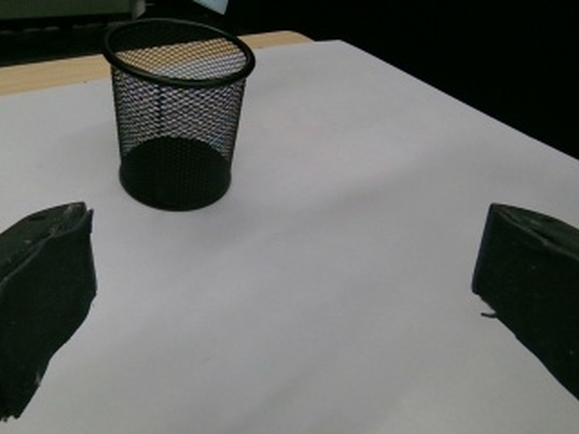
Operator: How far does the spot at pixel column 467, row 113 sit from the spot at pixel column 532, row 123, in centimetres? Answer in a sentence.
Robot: The straight-line distance between the spot at pixel column 532, row 123 and the spot at pixel column 467, row 113 is 23.0 cm.
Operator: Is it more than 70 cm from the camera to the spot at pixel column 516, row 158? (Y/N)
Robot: N.
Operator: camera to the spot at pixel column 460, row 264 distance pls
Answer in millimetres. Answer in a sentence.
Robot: The spot at pixel column 460, row 264 sits 296 mm from the camera.
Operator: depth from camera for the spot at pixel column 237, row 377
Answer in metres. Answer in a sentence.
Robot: The distance between the lens and the spot at pixel column 237, row 377 is 0.196 m.
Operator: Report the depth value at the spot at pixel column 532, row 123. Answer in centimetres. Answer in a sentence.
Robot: Relative to the camera, the spot at pixel column 532, row 123 sits at a depth of 66.4 cm.
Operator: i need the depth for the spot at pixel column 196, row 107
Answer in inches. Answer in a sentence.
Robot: The range from the camera to the spot at pixel column 196, row 107 is 8.6 in.
